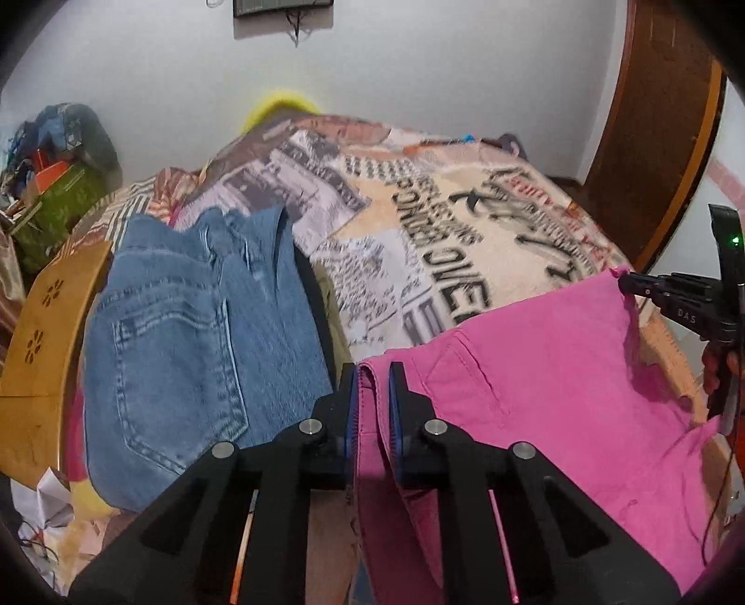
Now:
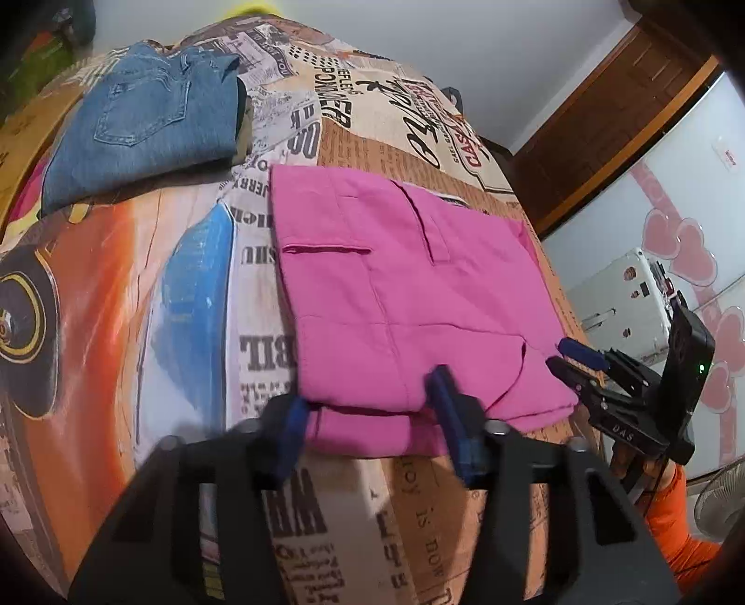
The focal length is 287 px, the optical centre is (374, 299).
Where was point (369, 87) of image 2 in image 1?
[469, 203]
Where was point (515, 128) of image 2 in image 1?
[577, 152]
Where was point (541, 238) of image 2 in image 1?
[643, 277]
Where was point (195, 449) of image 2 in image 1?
on the gripper
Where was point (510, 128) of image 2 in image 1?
[572, 155]
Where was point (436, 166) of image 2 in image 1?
hidden
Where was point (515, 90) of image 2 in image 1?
[565, 113]
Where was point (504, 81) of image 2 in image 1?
[552, 107]
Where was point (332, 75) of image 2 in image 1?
[413, 191]
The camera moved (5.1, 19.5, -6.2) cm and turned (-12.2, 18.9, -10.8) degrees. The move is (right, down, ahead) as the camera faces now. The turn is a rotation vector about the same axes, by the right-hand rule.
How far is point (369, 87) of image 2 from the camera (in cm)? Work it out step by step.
In image 1: (469, 203)
Lens distortion: too large to triangulate
Depth ~ 42.0 cm
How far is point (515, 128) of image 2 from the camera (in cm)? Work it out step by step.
In image 1: (577, 152)
Lens distortion: too large to triangulate
Depth ~ 178.8 cm
